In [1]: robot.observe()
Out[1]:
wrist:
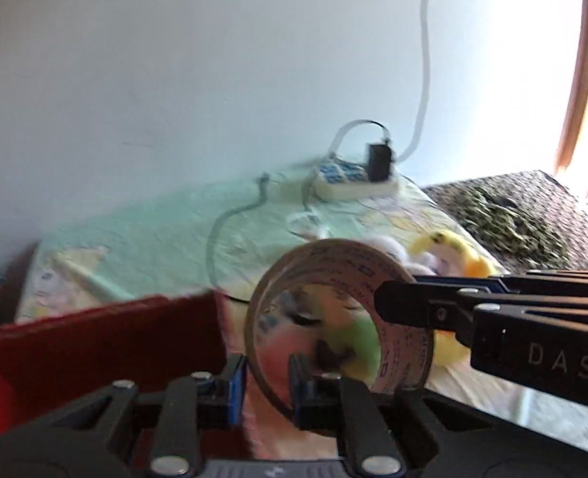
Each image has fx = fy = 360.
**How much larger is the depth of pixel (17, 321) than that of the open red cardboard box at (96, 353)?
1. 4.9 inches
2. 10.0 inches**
1.

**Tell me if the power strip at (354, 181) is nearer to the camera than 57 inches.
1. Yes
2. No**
1.

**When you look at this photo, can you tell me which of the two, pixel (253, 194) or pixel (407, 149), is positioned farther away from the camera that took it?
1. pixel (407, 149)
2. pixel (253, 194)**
1.

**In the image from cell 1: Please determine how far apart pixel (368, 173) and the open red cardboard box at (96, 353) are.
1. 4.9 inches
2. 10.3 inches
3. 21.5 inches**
3.

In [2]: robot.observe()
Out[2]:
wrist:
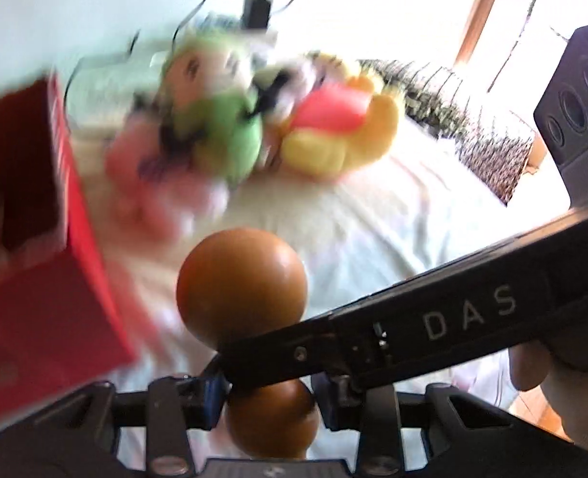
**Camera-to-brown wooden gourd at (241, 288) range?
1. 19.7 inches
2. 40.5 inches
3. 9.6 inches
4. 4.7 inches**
4.

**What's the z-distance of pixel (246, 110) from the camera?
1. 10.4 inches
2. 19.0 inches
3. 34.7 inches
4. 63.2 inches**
1.

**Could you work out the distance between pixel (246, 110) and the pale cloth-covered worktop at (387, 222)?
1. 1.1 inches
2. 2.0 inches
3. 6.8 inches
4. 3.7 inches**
3.

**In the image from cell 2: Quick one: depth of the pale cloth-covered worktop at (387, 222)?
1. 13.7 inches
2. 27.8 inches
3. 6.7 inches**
1.

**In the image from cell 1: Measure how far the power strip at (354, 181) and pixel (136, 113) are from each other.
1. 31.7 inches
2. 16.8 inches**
2.

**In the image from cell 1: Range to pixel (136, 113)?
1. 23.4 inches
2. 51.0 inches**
1.

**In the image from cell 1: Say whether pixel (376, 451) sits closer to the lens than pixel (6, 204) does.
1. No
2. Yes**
2.

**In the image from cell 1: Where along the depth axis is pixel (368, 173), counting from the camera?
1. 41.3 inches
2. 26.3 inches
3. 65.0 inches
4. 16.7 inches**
2.

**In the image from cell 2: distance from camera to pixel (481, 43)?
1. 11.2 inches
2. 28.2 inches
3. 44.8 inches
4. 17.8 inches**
3.

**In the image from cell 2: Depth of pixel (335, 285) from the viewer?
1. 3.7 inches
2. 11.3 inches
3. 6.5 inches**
2.

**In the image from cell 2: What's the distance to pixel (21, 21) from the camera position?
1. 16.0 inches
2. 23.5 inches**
1.

